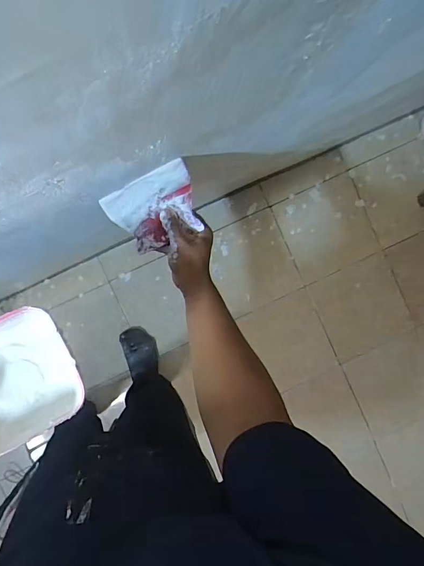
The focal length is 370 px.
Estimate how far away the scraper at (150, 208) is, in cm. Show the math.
Endpoints: (106, 215), (188, 170)
Real size ~ 13.1 cm
Apparent size = sqrt((188 - 106)**2 + (215 - 170)**2) = 94 px
Depth = focal length * real size / apparent size = 370 * 13.1 / 94 = 51.6 cm
